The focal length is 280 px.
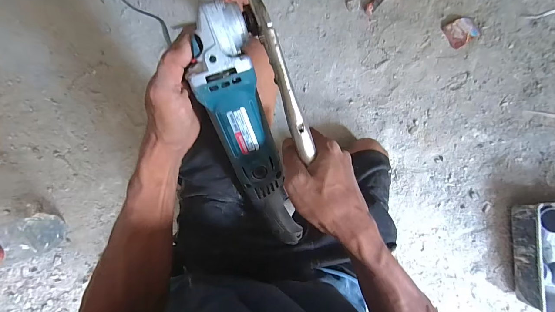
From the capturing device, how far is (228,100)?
0.910 feet

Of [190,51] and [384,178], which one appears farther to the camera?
[384,178]

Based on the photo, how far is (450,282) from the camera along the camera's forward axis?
0.72 metres

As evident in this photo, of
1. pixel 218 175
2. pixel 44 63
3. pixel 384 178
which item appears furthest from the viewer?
pixel 44 63

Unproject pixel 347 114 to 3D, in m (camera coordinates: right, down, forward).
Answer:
(0.194, -0.114, 0.754)

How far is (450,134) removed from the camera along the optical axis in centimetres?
75.3

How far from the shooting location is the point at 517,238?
0.71 m

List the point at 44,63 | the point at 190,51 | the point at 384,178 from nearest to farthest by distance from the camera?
the point at 190,51, the point at 384,178, the point at 44,63

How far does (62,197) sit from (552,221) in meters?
1.26

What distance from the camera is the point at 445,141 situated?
754mm

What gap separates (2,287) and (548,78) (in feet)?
4.99

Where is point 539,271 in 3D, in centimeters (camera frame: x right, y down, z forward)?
(65.4, 28.8, 64.7)

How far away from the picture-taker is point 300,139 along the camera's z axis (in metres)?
0.28

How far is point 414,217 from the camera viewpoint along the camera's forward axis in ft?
2.43

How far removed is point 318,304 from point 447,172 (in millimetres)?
636

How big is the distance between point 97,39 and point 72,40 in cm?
5.6

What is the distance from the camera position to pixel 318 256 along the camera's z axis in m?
0.42

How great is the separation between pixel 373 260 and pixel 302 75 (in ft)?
1.95

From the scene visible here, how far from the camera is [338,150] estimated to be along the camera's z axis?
293 mm

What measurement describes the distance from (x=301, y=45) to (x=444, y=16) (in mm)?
431

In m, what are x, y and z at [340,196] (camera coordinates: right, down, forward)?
(0.061, 0.039, 0.262)

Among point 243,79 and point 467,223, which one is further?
point 467,223
